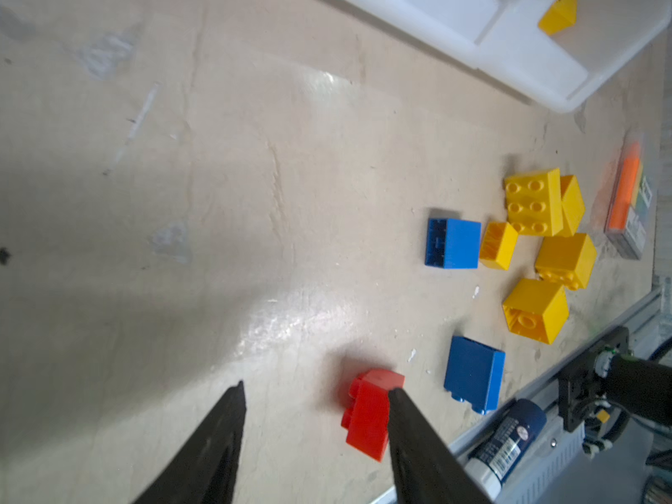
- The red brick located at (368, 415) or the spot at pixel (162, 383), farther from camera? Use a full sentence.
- In this photo, of the red brick located at (368, 415) and the spot at pixel (162, 383), the more distant one is the red brick located at (368, 415).
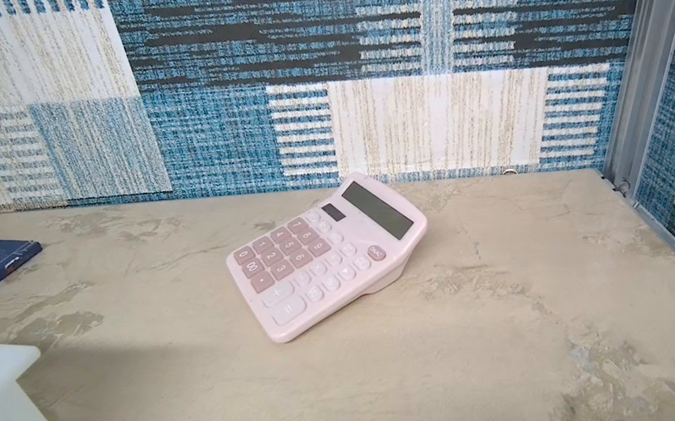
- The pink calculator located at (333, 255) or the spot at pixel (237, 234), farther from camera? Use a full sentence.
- In this photo, of the pink calculator located at (333, 255) and the spot at pixel (237, 234), the more distant one is the spot at pixel (237, 234).
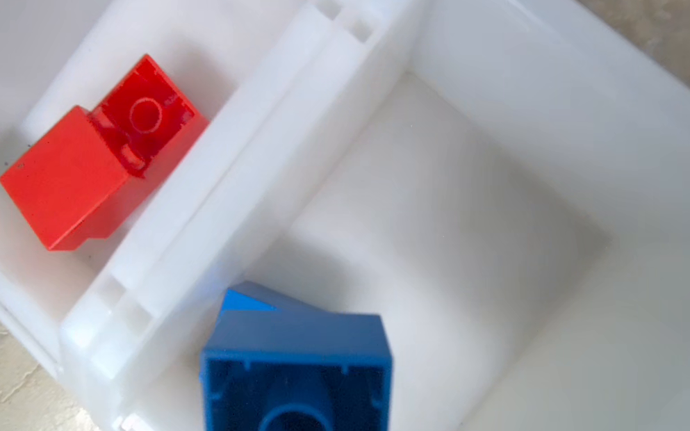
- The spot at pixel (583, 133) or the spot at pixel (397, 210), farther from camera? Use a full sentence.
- In this photo, of the spot at pixel (583, 133) and the spot at pixel (397, 210), the more distant one is the spot at pixel (397, 210).
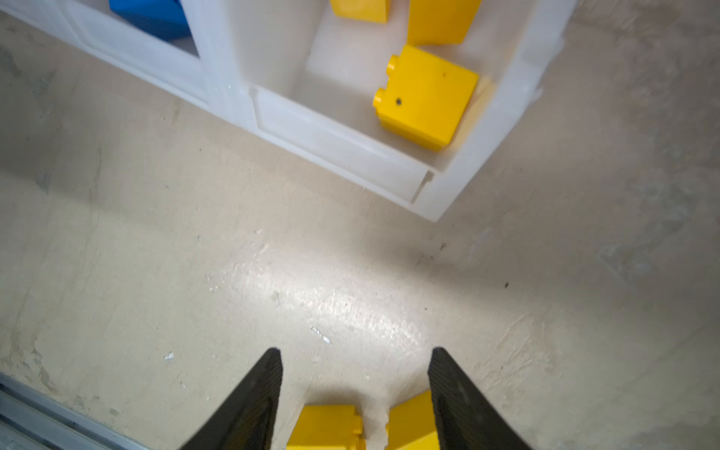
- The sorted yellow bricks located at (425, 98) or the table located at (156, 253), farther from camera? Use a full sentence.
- In this photo, of the sorted yellow bricks located at (425, 98) and the table located at (156, 253), the more distant one is the table.
